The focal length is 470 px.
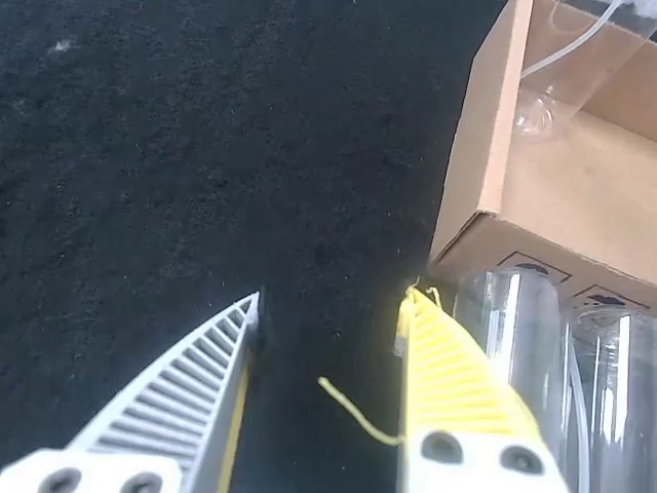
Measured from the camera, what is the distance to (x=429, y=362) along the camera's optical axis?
0.348ft

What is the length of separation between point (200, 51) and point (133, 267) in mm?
131

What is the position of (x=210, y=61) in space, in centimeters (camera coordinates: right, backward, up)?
(-5.6, -24.9, 9.5)

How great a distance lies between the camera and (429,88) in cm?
27.1

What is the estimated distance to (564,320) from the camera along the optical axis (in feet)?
0.56

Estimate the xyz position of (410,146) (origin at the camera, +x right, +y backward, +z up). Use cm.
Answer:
(4.9, -24.4, 4.9)

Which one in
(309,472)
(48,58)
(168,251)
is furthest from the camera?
(48,58)

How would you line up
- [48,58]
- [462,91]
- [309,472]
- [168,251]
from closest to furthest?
[309,472] < [168,251] < [48,58] < [462,91]

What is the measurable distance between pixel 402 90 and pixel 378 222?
0.09m

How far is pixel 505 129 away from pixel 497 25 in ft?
0.35

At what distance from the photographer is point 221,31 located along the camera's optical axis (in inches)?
10.33

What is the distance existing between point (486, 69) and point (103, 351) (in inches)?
8.62

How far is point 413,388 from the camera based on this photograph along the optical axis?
9.8 cm

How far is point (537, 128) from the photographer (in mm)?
266

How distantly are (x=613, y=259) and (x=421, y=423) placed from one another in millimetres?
193

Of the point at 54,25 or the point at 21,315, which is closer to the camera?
the point at 21,315

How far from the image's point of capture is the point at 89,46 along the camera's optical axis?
0.779ft

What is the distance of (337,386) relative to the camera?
175mm

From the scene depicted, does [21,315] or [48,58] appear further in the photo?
[48,58]

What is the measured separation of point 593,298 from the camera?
176mm

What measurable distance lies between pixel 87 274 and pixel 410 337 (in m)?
0.13

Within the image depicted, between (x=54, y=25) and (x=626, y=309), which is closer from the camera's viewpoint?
(x=626, y=309)

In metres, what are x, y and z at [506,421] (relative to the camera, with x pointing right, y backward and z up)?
(0.035, -0.086, -0.033)
